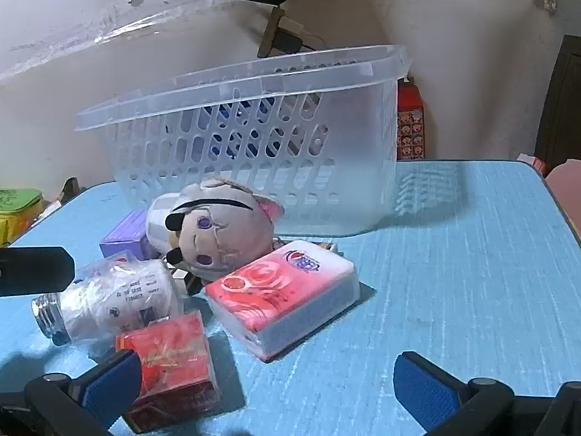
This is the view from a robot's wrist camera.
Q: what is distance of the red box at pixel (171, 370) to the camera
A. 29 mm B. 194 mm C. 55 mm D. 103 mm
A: B
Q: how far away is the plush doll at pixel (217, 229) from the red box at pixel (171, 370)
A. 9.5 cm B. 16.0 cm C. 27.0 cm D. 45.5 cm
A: A
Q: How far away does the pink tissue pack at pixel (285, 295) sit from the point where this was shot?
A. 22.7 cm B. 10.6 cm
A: A
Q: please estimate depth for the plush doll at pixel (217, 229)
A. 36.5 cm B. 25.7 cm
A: B
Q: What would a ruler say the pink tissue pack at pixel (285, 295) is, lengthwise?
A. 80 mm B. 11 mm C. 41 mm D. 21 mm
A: A
